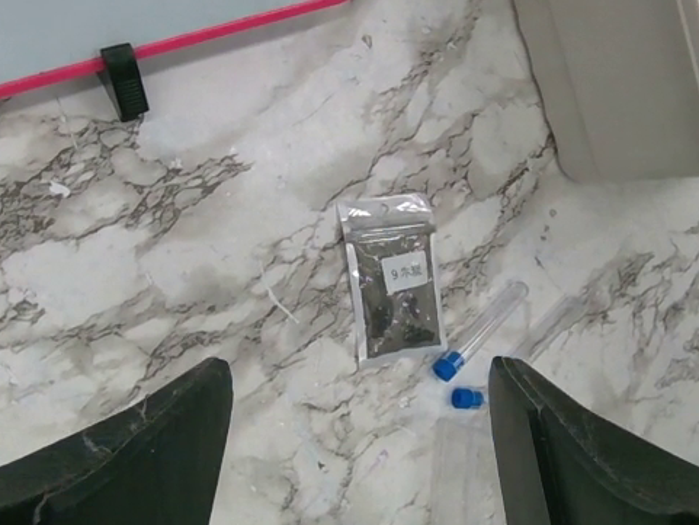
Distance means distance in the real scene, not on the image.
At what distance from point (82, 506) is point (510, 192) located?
36.6cm

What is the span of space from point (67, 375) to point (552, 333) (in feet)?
0.964

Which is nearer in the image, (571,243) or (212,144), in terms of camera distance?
(212,144)

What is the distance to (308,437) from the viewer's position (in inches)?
13.76

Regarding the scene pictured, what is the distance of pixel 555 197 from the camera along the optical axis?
42.1cm

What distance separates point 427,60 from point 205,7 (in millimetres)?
146

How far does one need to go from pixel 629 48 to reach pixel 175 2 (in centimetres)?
22.6

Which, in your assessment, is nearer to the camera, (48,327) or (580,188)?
(48,327)

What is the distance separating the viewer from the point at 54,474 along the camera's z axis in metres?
0.081

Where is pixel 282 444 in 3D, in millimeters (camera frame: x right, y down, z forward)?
(-36, 100, 343)

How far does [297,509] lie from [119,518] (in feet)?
0.914

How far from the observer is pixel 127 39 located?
0.284 meters

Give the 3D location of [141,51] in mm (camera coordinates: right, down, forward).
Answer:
(-92, -93, 291)

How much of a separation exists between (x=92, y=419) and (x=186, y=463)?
0.218 metres

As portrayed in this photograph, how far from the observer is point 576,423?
0.097 meters

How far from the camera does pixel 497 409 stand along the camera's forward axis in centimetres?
13.5

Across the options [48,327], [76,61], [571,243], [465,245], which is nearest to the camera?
[76,61]

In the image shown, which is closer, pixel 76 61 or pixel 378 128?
pixel 76 61

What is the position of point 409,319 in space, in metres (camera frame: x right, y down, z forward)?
(0.036, 0.034, 0.371)

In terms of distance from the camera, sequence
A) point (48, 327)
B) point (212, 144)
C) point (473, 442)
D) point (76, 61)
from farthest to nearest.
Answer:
1. point (473, 442)
2. point (212, 144)
3. point (48, 327)
4. point (76, 61)

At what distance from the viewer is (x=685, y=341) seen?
470 millimetres

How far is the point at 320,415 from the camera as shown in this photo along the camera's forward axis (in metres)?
0.352

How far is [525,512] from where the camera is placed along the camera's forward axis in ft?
0.359
